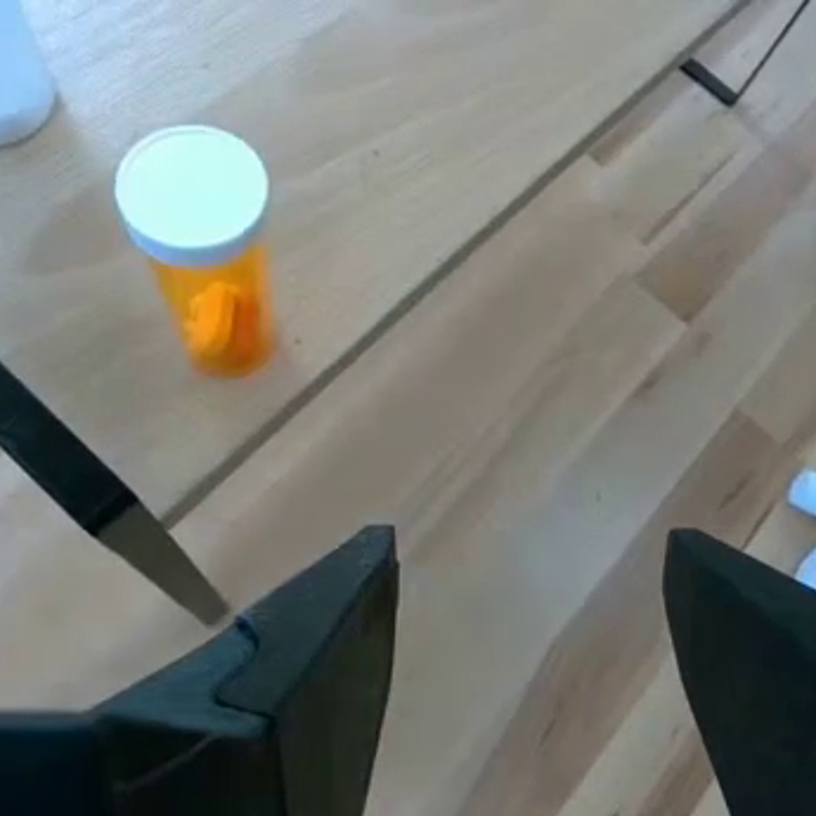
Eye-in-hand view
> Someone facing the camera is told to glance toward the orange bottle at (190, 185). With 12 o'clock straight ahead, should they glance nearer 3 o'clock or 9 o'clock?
3 o'clock.
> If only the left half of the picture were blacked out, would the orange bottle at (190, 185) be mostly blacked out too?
Yes.
